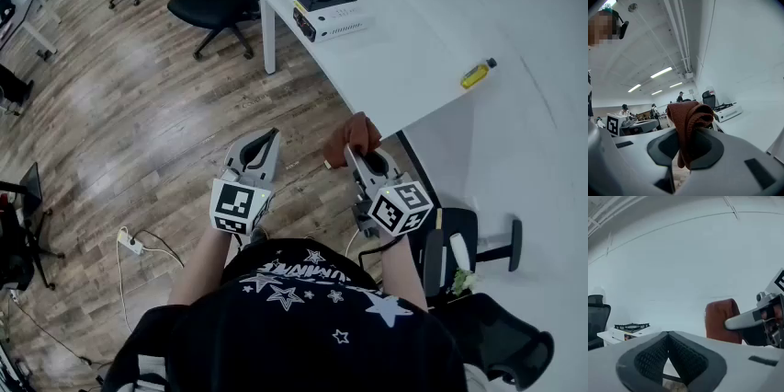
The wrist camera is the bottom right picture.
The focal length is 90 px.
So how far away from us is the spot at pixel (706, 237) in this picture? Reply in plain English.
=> Depth: 103.2 cm.
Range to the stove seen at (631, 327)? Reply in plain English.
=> 60.0 cm from the camera.
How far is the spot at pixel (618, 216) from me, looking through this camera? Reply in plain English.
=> I'd estimate 153.8 cm.
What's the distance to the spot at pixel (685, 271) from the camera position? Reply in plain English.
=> Estimated at 105.5 cm.
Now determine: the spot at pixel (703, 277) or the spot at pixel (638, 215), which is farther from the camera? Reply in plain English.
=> The spot at pixel (638, 215), I'd say.
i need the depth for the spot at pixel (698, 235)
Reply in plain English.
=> Estimated at 105.5 cm.
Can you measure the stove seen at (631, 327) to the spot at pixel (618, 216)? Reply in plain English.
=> Around 295.4 cm, point to point.
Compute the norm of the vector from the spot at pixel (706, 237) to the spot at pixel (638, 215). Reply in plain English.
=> Close to 158.6 cm.
